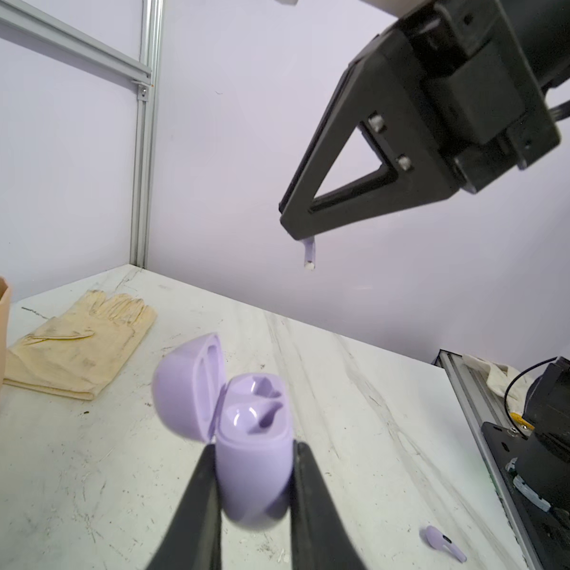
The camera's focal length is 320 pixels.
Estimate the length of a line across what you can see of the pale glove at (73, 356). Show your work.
Actual span: about 21.6 cm
Edges: (29, 388), (146, 305)
Span in the image = sqrt((146 - 29)^2 + (388 - 305)^2) = 143 px
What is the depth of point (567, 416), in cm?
31.8
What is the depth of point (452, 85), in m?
0.11
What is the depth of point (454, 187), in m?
0.14
